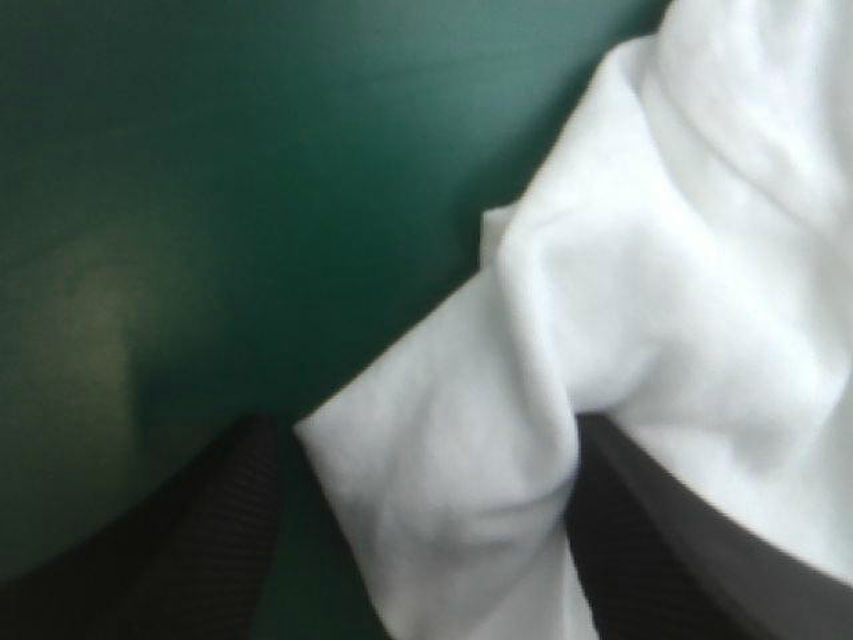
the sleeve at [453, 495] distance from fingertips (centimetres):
1.2
